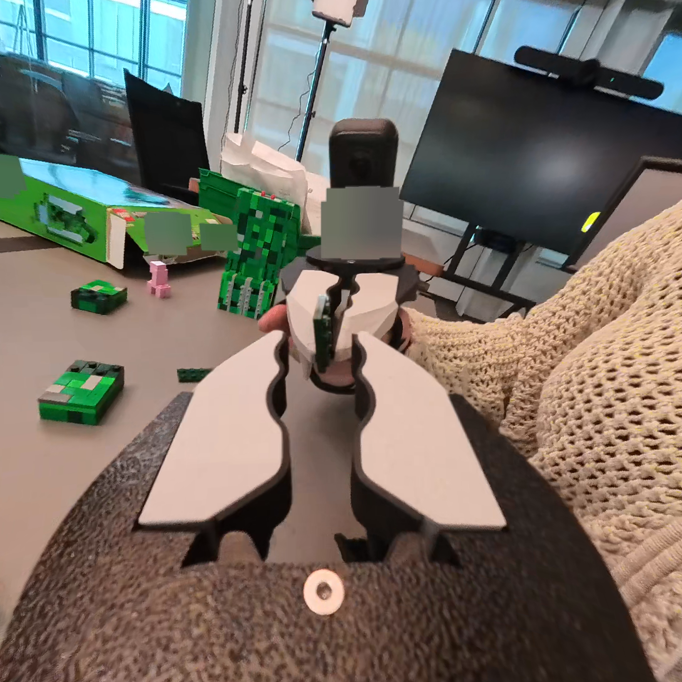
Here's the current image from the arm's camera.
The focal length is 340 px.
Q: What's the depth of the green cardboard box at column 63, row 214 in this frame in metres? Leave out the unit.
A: 0.43
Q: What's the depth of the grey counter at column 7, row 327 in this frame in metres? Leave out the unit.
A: 0.27
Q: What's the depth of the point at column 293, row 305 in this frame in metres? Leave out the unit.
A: 0.18
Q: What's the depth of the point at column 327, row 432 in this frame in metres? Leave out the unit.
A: 0.28
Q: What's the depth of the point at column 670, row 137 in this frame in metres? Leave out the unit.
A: 2.41
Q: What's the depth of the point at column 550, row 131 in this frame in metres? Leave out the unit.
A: 2.48
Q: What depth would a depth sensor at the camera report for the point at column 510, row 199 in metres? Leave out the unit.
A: 2.65
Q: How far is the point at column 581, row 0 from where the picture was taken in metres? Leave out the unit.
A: 3.23
